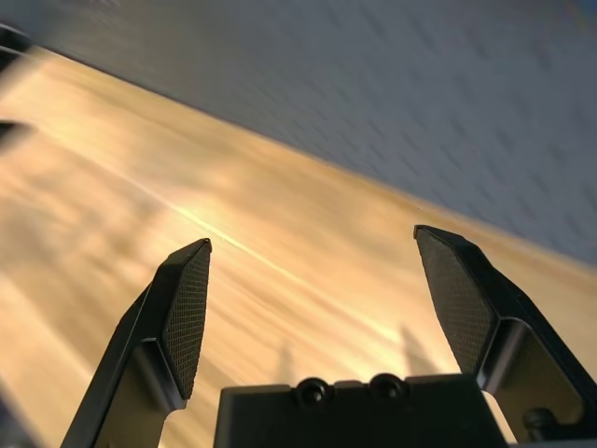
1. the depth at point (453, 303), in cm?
10.0 centimetres
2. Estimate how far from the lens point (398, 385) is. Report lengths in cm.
6.3 centimetres
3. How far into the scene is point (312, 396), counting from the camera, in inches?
2.5 inches
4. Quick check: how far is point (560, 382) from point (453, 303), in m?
0.035 metres
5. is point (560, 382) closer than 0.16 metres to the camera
Yep
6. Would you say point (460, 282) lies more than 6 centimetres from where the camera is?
Yep
